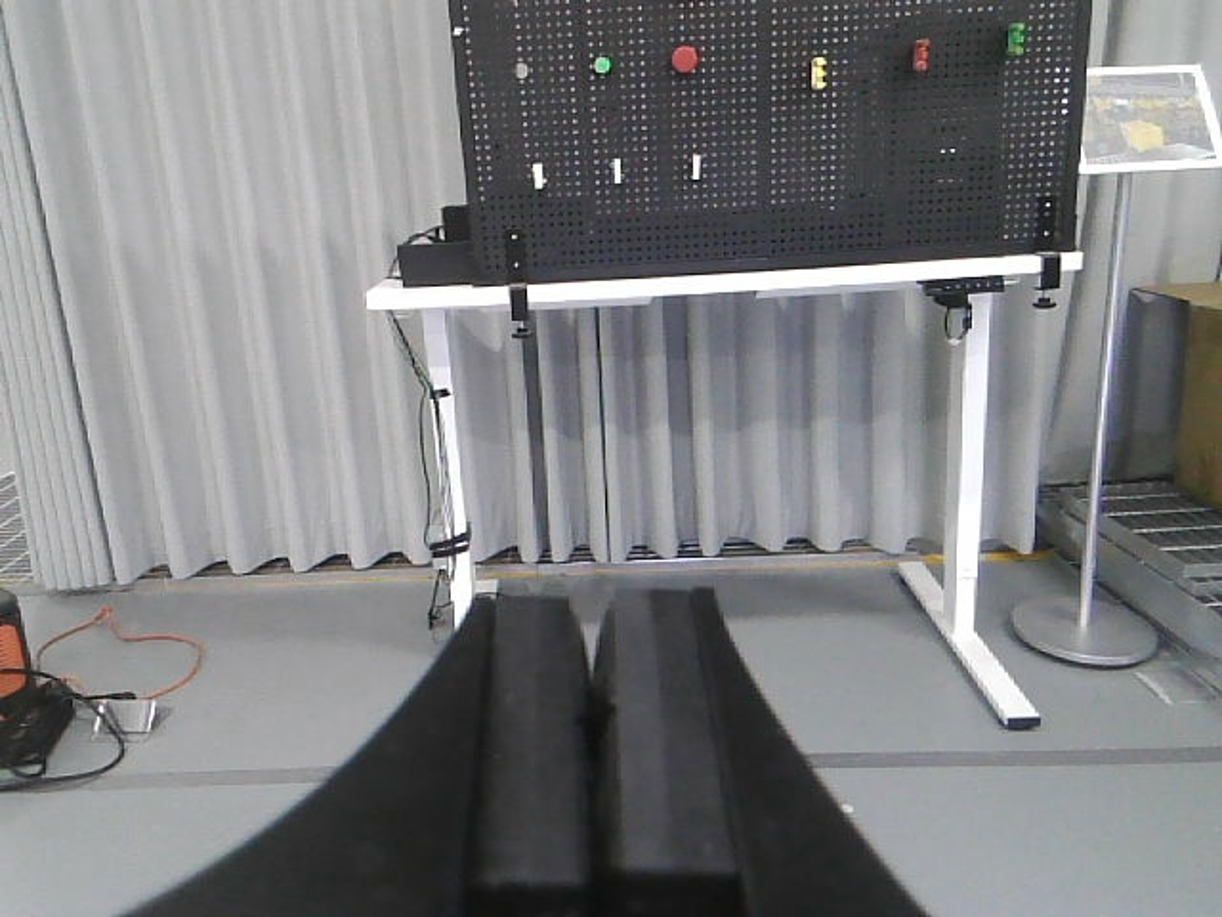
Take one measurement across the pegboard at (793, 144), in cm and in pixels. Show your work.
Physical span ≈ 97.3 cm
Edge pixels: (463, 144), (1079, 144)
Span in pixels = 1079 - 463 = 616 px
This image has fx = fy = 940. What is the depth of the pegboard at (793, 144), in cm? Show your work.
Depth = focal length · physical span / span in pixels = 940 · 97.3 / 616 = 148.5 cm
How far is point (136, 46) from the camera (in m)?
2.15
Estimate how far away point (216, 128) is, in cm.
217.7
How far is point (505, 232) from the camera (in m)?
1.53
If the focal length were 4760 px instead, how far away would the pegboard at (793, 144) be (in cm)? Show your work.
Depth = focal length · physical span / span in pixels = 4760 · 97.3 / 616 = 751.9 cm
